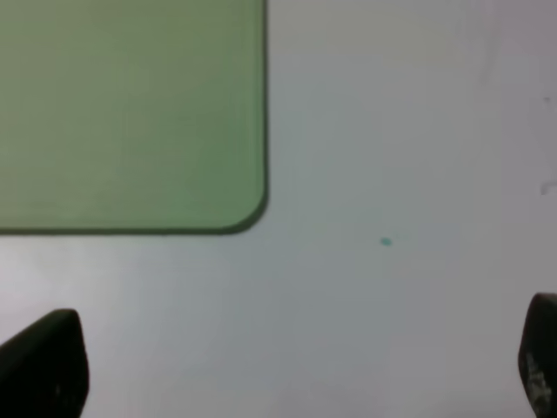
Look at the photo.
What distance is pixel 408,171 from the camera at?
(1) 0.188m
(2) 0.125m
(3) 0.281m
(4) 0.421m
4
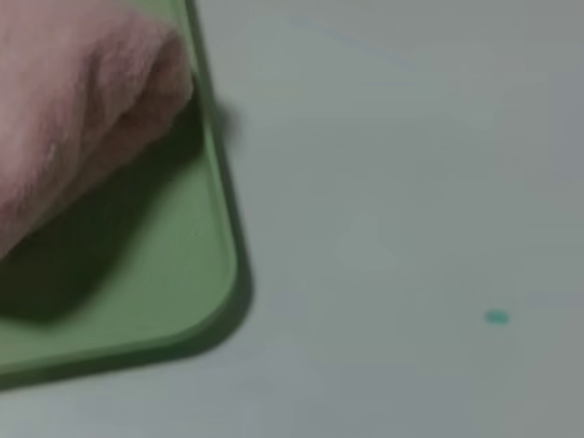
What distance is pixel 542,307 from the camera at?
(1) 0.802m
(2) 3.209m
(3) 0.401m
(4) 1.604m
3
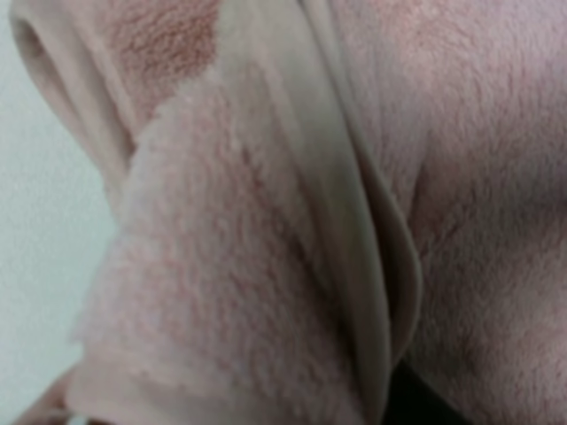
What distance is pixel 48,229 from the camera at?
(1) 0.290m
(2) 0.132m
2
